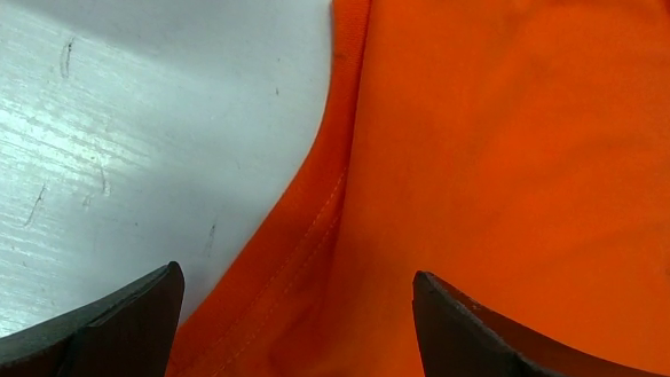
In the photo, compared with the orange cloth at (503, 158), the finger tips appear lower.
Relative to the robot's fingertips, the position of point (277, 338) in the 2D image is lower.
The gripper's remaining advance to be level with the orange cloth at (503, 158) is 0.100 meters.
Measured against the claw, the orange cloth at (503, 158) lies right.
